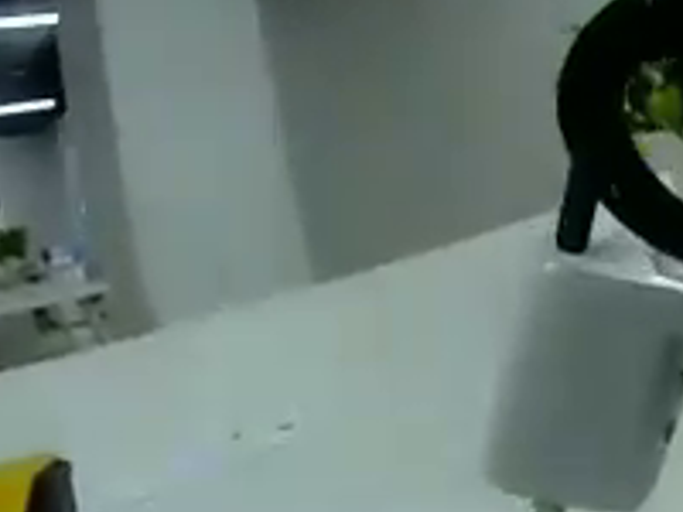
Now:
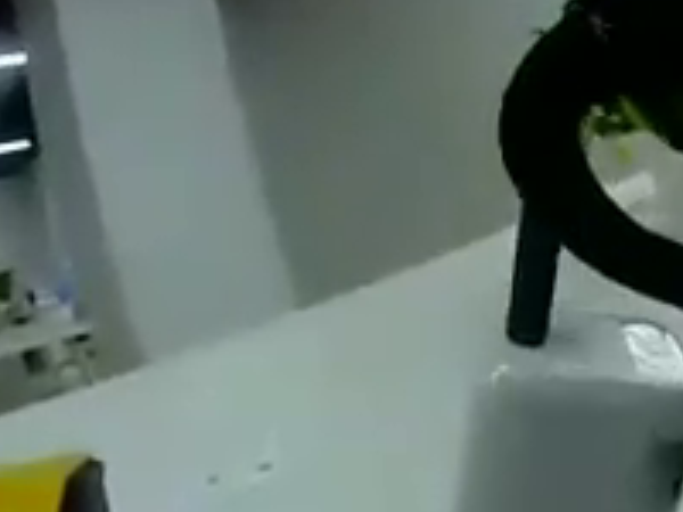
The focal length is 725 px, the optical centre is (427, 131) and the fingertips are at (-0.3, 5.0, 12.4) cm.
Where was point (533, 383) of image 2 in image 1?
[575, 277]
